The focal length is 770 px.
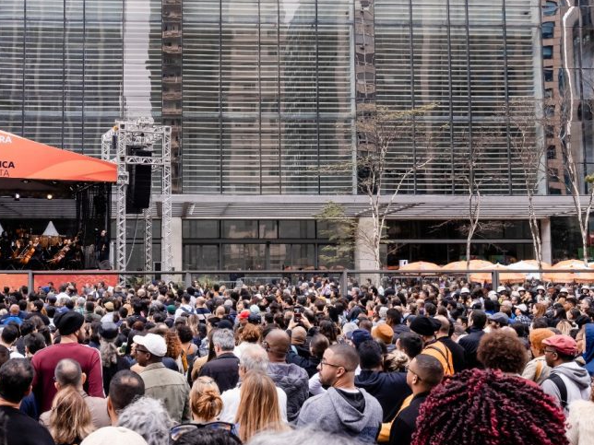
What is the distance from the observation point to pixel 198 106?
36.6m

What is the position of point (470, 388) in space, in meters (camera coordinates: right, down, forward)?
(0.45, 0.44, 2.09)

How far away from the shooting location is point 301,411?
4645 mm

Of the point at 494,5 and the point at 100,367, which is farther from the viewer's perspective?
the point at 494,5

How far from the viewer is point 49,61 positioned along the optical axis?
35189 mm

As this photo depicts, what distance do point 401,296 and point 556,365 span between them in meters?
9.04

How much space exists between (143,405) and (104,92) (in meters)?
33.8

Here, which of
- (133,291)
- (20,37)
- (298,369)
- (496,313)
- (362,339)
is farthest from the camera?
(20,37)

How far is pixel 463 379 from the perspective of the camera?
84.5 inches

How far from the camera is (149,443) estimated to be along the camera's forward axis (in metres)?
3.57

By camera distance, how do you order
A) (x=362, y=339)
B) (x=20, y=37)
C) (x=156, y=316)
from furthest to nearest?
1. (x=20, y=37)
2. (x=156, y=316)
3. (x=362, y=339)

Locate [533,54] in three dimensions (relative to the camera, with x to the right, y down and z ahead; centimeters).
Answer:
(1162, -833, 3949)

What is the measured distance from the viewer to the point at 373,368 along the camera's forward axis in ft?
18.4

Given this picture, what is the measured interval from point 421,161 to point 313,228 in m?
6.48

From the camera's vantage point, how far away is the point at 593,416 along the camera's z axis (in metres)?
4.29

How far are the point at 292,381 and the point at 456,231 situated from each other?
36.1 m

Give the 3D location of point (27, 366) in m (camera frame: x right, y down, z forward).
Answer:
(-1.48, 0.79, 4.07)

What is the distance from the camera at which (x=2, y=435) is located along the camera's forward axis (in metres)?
2.12

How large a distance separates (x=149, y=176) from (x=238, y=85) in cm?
1364

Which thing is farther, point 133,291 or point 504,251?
point 504,251

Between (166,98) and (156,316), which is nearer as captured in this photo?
(156,316)

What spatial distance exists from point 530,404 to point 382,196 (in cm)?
3562

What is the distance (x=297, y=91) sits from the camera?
122 ft
